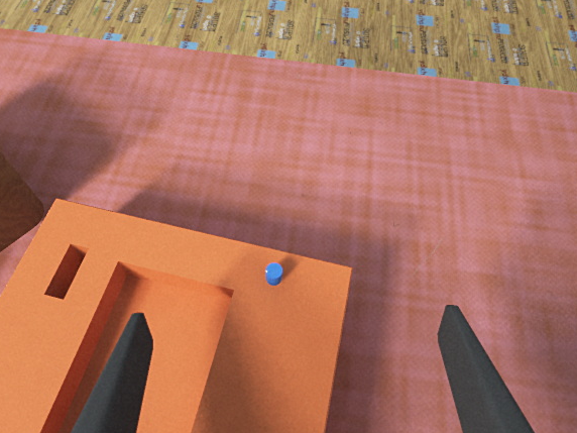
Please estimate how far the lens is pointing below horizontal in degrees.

62

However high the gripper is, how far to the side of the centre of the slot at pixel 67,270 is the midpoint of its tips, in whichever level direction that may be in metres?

0.08

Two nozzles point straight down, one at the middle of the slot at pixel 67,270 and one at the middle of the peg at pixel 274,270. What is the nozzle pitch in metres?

0.07

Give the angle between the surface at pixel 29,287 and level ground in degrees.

0

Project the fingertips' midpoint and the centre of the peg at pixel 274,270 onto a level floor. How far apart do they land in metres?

0.02

